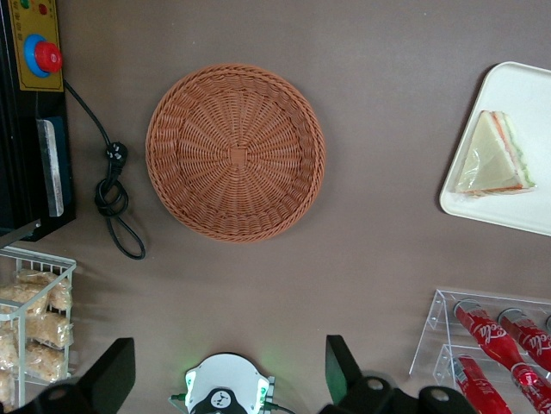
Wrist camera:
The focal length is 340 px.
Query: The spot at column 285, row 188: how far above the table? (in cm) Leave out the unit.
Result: 1.7
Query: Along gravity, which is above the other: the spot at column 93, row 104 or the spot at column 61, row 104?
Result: spot at column 61, row 104
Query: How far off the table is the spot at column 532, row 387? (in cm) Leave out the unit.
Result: 19.0
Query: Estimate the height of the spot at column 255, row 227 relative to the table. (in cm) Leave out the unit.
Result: 4.1
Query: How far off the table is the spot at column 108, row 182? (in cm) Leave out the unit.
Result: 2.1
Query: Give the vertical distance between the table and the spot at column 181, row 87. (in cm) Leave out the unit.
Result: 4.4
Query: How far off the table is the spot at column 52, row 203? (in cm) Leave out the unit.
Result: 9.0
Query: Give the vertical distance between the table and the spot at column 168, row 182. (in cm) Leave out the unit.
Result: 3.6
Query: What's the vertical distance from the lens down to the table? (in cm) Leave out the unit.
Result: 59.4
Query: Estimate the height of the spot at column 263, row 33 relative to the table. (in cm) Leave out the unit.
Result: 0.0
